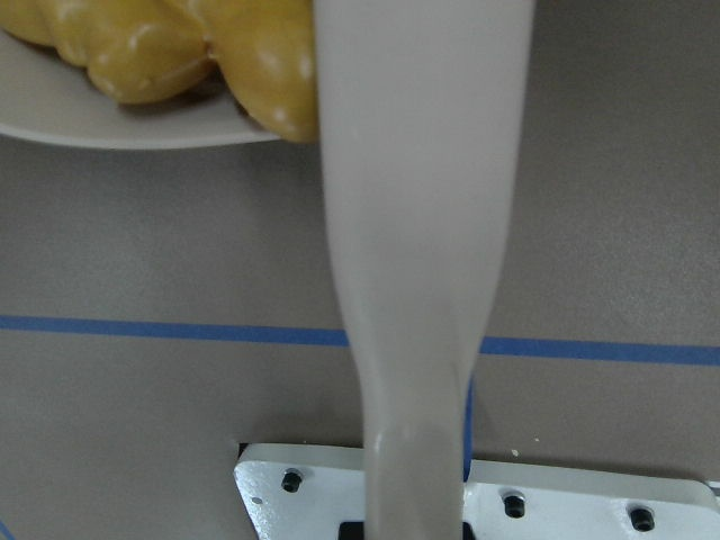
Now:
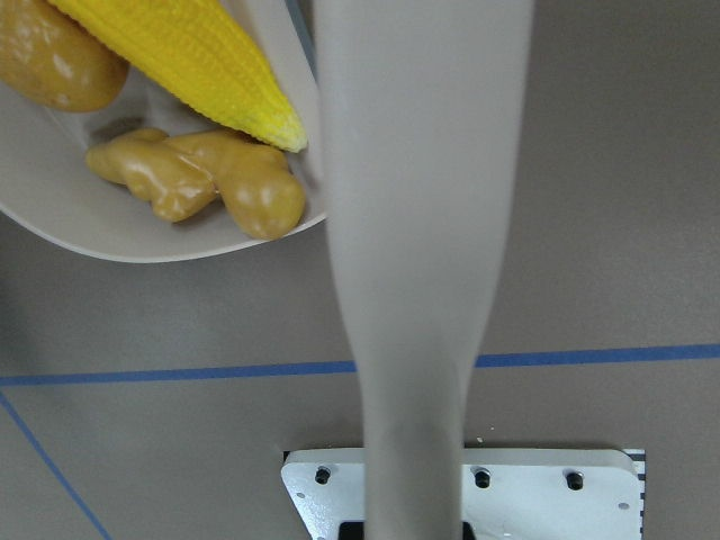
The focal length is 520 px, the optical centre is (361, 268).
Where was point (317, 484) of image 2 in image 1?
[283, 491]
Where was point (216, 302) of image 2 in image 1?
[163, 224]
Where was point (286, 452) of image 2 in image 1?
[243, 445]
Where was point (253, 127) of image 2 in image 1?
out of view
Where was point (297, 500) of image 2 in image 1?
[251, 506]
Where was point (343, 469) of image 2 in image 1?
[320, 475]
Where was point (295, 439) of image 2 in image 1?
[256, 428]
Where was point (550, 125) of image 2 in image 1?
out of view
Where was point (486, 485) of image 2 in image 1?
[520, 514]
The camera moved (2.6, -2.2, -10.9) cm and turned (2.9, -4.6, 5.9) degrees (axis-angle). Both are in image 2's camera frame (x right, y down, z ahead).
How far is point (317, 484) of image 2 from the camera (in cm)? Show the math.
Same point in image 1: (283, 491)
Lens distortion: small
Corrected for the turn = (283, 491) rotated by (-2.9, 4.6, -5.9) degrees = (349, 526)
Disparity in y = 526 − 484 = 42 px
Pixels from centre = 526 − 268 = 258 px
Depth = (focal length × move down − pixels from centre × move ahead) ÷ disparity = (520 × (-2.2) − 258 × (-10.9)) ÷ 42 = (-1144 − (-2812.2)) ÷ 42 = 1668.2 ÷ 42 = 39.7 cm
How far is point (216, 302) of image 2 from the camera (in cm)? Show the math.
Same point in image 1: (163, 224)
Lens distortion: small
Corrected for the turn = (163, 224) rotated by (-2.9, 4.6, -5.9) degrees = (208, 269)
Disparity in y = 269 − 302 = -33 px
Pixels from centre = 269 − 268 = 1 px
Depth = (focal length × move down − pixels from centre × move ahead) ÷ disparity = (520 × (-2.2) − 1 × (-10.9)) ÷ (-33) = (-1144 − (-10.9)) ÷ (-33) = -1133.1 ÷ (-33) = 34.3 cm
